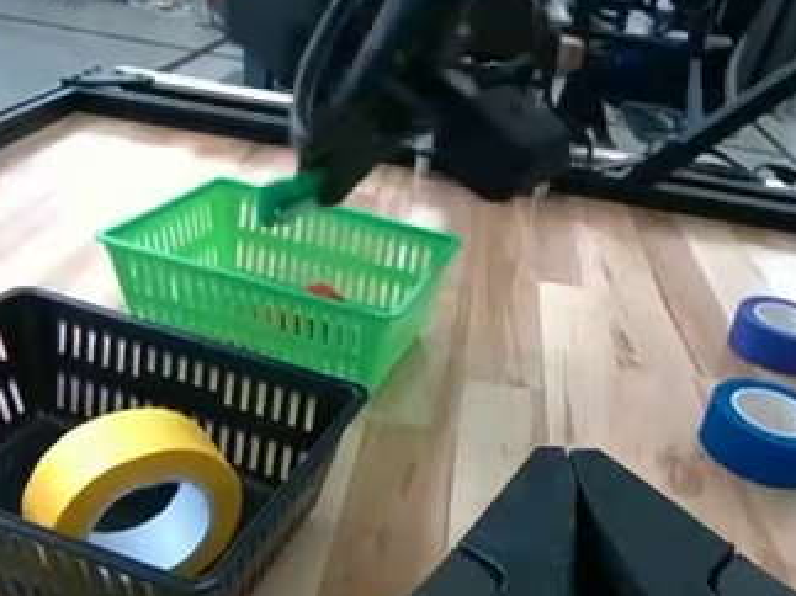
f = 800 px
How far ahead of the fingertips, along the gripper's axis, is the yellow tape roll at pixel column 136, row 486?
12.7 centimeters
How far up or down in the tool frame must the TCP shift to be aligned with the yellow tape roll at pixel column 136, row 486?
Down 6.9 centimeters
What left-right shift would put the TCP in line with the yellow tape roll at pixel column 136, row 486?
Left 12.5 centimeters
